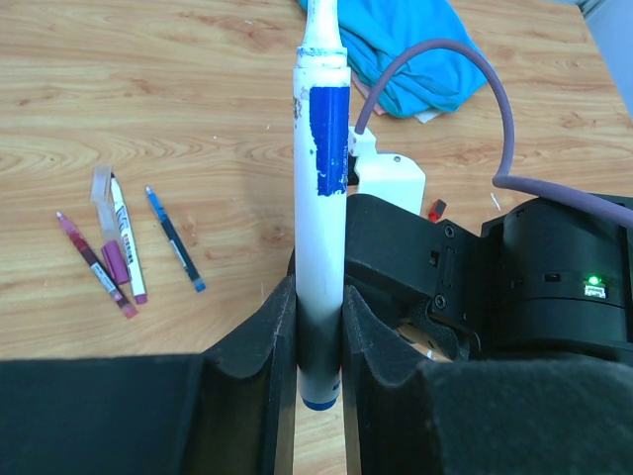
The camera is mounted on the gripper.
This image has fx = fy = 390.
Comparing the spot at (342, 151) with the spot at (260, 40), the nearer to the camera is the spot at (342, 151).
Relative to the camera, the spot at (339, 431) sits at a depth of 37.3 cm.
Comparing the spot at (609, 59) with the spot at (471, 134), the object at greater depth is the spot at (609, 59).
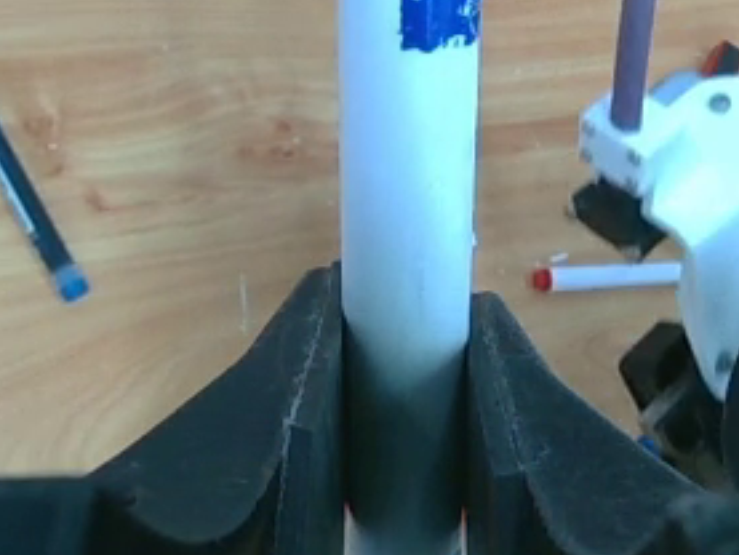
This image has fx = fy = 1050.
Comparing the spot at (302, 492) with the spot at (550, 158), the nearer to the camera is the spot at (302, 492).
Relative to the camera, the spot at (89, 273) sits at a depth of 38.3 cm.
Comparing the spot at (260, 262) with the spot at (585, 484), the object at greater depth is the spot at (260, 262).
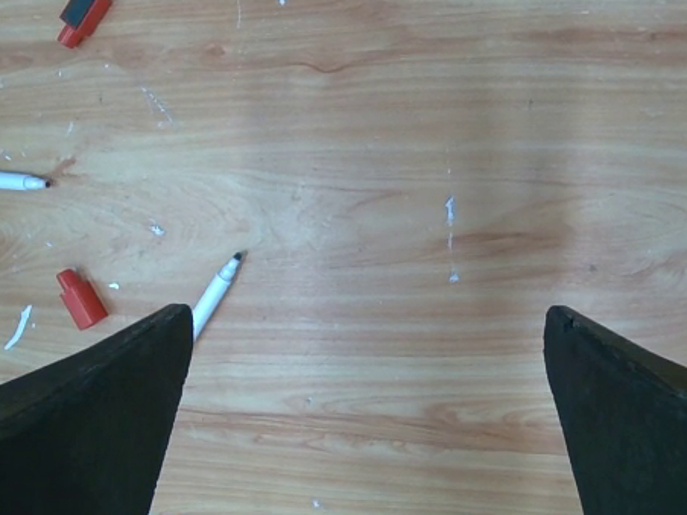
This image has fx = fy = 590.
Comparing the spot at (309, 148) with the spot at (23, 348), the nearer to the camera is the spot at (309, 148).
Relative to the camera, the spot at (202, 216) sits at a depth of 31.7 cm.
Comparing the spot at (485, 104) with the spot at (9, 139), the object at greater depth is the spot at (9, 139).
